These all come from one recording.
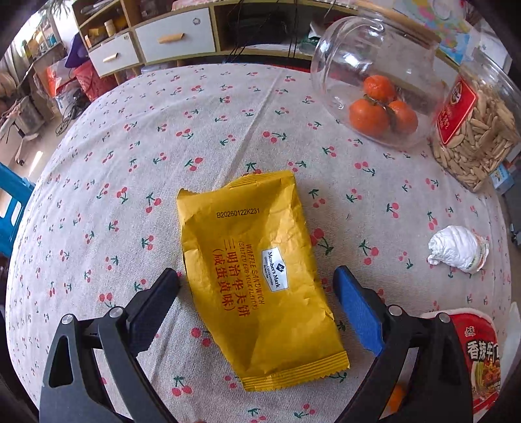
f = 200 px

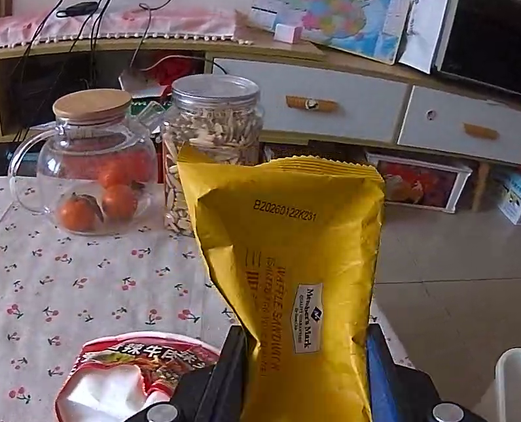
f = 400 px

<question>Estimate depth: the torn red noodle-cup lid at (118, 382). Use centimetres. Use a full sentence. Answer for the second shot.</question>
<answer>The distance between the lens and the torn red noodle-cup lid at (118, 382) is 18.4 centimetres.</answer>
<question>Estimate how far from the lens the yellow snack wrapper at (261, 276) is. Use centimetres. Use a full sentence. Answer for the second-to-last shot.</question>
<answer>By my estimate, the yellow snack wrapper at (261, 276) is 10.1 centimetres from the camera.</answer>
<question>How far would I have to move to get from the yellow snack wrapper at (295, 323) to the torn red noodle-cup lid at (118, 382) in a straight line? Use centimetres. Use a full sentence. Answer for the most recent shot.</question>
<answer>The torn red noodle-cup lid at (118, 382) lies at a distance from the yellow snack wrapper at (295, 323) of about 12.4 centimetres.</answer>
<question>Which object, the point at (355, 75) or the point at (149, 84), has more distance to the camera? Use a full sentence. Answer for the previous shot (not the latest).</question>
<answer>Given the point at (355, 75) and the point at (149, 84), the farther one from the lens is the point at (149, 84).</answer>
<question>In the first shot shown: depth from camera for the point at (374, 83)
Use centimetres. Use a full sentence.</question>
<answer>The depth of the point at (374, 83) is 11.7 centimetres.</answer>
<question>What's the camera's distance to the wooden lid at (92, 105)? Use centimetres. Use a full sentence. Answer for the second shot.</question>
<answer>Looking through the camera, the wooden lid at (92, 105) is about 36.5 centimetres away.</answer>
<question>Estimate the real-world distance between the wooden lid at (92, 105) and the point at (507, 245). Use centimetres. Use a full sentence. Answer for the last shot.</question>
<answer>The real-world distance between the wooden lid at (92, 105) and the point at (507, 245) is approximately 112.9 centimetres.</answer>
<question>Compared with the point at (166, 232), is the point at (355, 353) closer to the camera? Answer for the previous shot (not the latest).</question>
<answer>Yes.</answer>
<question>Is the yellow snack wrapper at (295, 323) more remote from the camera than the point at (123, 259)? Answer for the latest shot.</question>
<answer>No.</answer>
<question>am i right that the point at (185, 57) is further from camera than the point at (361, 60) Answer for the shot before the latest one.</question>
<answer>Yes.</answer>
